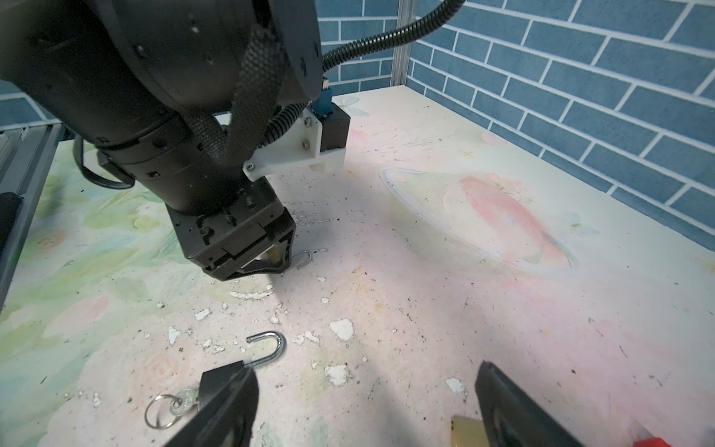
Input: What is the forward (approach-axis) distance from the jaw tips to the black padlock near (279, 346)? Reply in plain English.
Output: The approach-axis offset between the TCP and the black padlock near (279, 346) is 8.7 cm.
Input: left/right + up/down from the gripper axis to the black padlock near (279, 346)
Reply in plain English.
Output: The in-plane displacement from the gripper axis to the black padlock near (279, 346) amounts to 6.8 cm to the left and 8.6 cm down.
